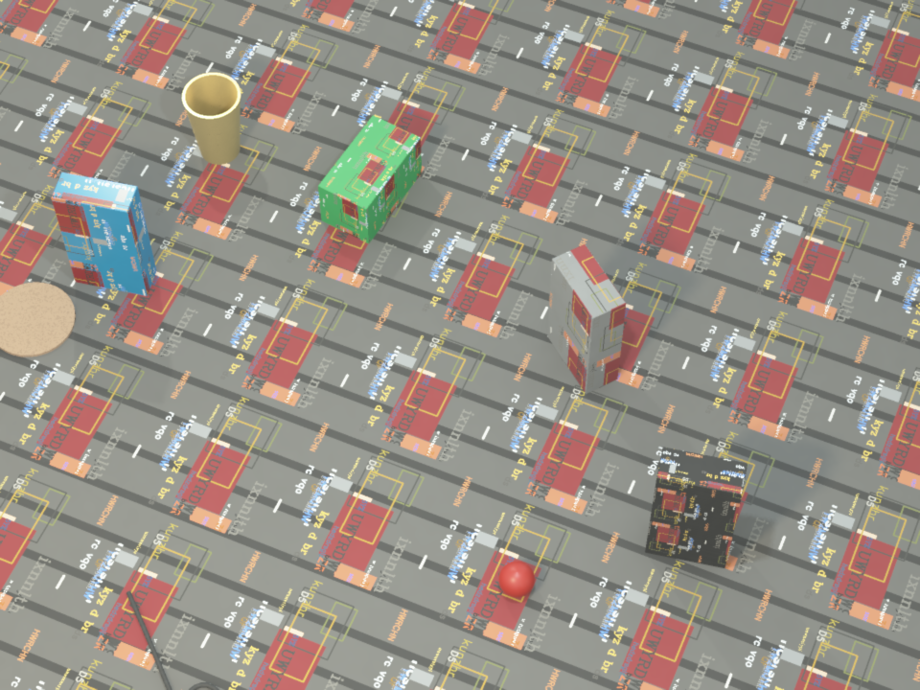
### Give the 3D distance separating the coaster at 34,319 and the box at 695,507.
0.82 m

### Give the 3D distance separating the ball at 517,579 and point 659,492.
0.19 m

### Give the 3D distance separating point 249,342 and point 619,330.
0.44 m

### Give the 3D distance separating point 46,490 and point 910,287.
1.04 m

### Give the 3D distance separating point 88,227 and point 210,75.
0.27 m

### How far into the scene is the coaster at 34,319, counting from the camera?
2.49 m

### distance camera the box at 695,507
2.21 m

